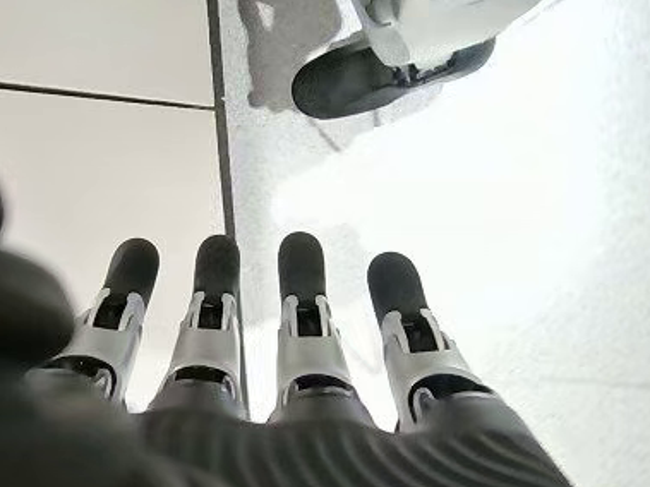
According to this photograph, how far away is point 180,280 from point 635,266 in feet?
1.40

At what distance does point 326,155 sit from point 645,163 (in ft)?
0.93

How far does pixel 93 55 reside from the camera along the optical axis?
306mm

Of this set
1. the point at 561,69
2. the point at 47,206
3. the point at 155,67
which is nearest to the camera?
the point at 47,206

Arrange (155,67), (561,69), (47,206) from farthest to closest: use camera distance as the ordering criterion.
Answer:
1. (561,69)
2. (155,67)
3. (47,206)

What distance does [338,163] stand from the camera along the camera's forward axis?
0.57m

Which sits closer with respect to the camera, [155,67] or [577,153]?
[155,67]

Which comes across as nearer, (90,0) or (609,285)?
(90,0)

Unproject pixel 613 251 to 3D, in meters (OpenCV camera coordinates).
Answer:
(0.262, 0.006, 0.580)

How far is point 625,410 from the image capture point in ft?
1.99

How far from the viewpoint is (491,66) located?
22.03 inches

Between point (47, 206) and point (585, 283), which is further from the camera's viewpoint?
point (585, 283)

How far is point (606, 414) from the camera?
23.98 inches

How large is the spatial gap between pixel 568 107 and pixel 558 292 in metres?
0.18

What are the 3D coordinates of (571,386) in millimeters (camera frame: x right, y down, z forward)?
(235, 140, 605)

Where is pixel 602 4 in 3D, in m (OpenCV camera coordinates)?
(0.243, -0.218, 0.554)

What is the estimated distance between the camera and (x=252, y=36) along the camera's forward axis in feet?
1.81

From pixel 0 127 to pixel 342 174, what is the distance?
377mm

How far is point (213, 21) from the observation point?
1.637 feet

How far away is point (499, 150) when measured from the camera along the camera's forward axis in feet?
1.86

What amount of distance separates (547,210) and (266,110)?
11.36 inches

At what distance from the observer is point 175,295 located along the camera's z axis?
416 mm

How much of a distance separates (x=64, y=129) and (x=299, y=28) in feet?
1.11
